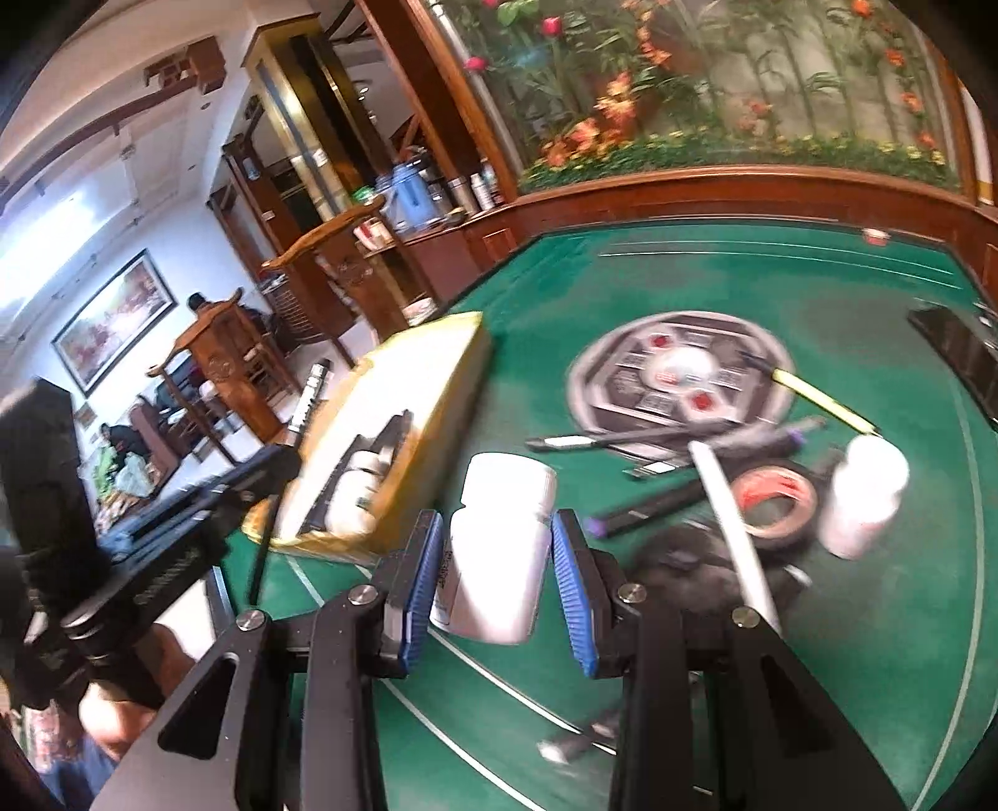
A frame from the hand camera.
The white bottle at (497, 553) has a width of 30 millimeters.
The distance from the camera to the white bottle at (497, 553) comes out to 107 millimeters.
